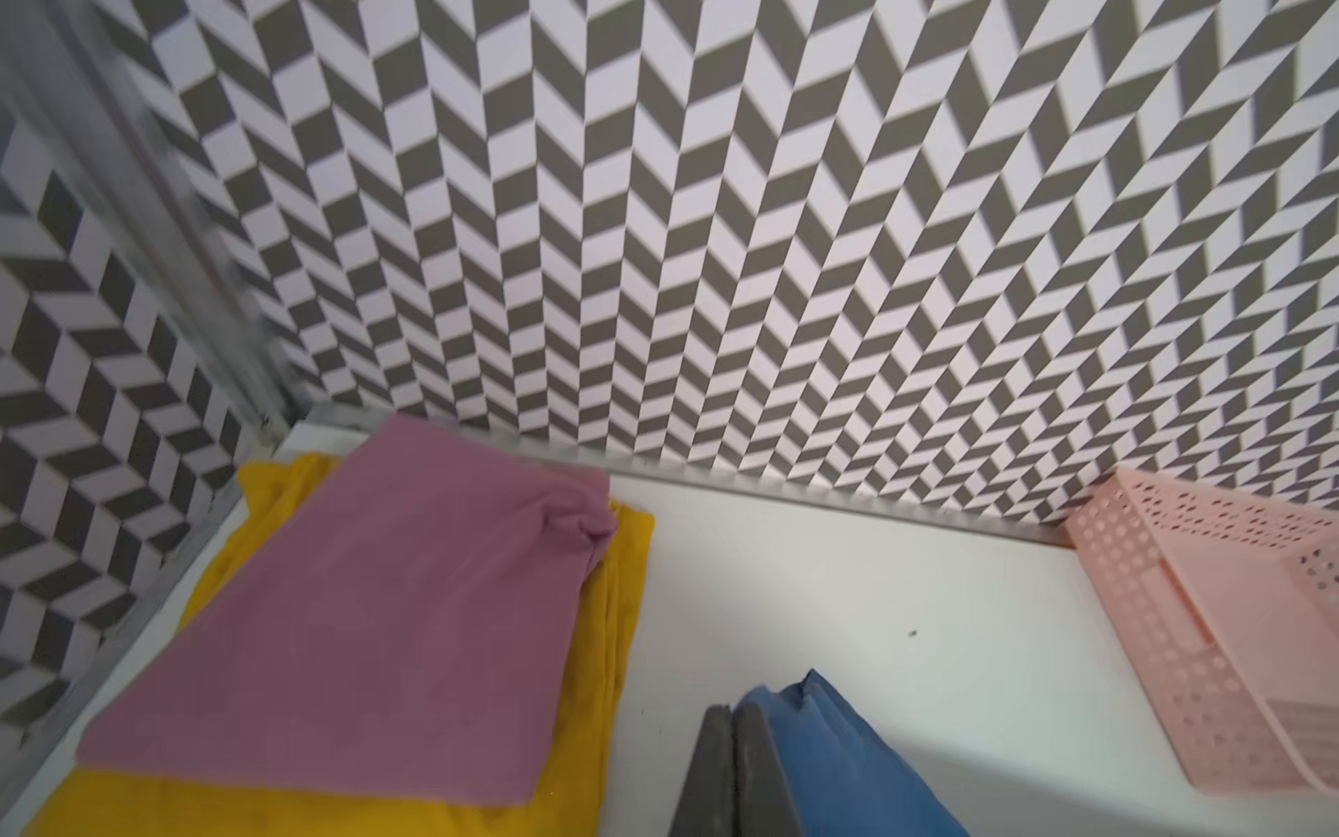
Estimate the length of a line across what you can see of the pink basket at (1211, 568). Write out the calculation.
True span ≈ 25.3 cm
Edge pixels: (1202, 485), (1202, 789)
Apparent span = 789 - 485 = 304 px
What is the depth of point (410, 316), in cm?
33.3
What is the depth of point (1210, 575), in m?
0.50
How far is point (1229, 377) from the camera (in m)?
0.36
